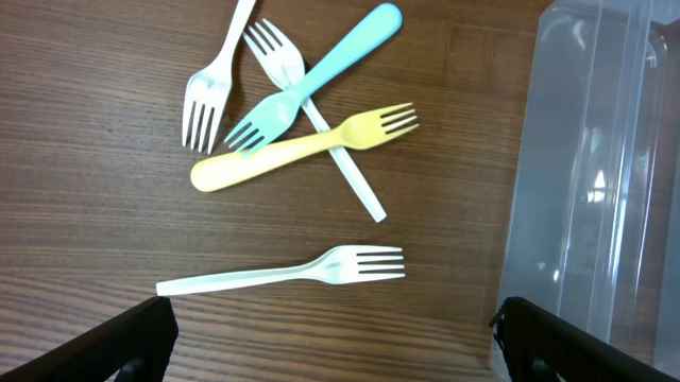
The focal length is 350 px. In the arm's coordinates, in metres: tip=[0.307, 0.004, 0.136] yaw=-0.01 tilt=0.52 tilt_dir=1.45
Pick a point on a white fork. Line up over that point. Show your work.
White fork: at (338, 268)
Where the gripper would land: (325, 253)
Offset right in the image ≈ 0.009 m
Offset up in the image ≈ -0.011 m
Image right, in the arm's axes = (cos(yaw), sin(yaw)) = (cos(-0.01), sin(-0.01)) = (1.000, -0.010)
Image up, in the arm's axes = (-sin(yaw), cos(yaw)) = (0.010, 1.000)
Move = offset right * image right + offset up * image up = 0.009 * (1.000, -0.010) + (-0.011) * (0.010, 1.000) = (0.009, -0.011) m
Target = tip + move = (0.307, 0.004) + (0.009, -0.011) = (0.316, -0.007) m
Length of the move = sqrt(0.009^2 + (-0.011)^2) = 0.014 m
Already lined up (within 0.02 m)? 0.014 < 0.02, so yes
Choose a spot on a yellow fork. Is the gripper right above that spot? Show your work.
Yellow fork: at (364, 132)
Where the gripper would land: (325, 253)
Offset right in the image ≈ 0.026 m
Offset up in the image ≈ 0.084 m
Image right, in the arm's axes = (cos(yaw), sin(yaw)) = (cos(-0.01), sin(-0.01)) = (1.000, -0.010)
Image up, in the arm's axes = (-sin(yaw), cos(yaw)) = (0.010, 1.000)
Move = offset right * image right + offset up * image up = 0.026 * (1.000, -0.010) + 0.084 * (0.010, 1.000) = (0.027, 0.084) m
Target = tip + move = (0.307, 0.004) + (0.027, 0.084) = (0.334, 0.088) m
Length of the move = sqrt(0.027^2 + 0.084^2) = 0.088 m
Lined up (within 0.02 m)? 0.088 >= 0.02, so no
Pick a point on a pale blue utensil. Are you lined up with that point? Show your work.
Pale blue utensil: at (268, 121)
Where the gripper would land: (325, 253)
Offset right in the image ≈ -0.040 m
Offset up in the image ≈ 0.089 m
Image right, in the arm's axes = (cos(yaw), sin(yaw)) = (cos(-0.01), sin(-0.01)) = (1.000, -0.010)
Image up, in the arm's axes = (-sin(yaw), cos(yaw)) = (0.010, 1.000)
Move = offset right * image right + offset up * image up = -0.040 * (1.000, -0.010) + 0.089 * (0.010, 1.000) = (-0.039, 0.089) m
Target = tip + move = (0.307, 0.004) + (-0.039, 0.089) = (0.268, 0.093) m
Length of the move = sqrt((-0.039)^2 + 0.089^2) = 0.097 m
Lined up (within 0.02 m)? 0.097 >= 0.02, so no
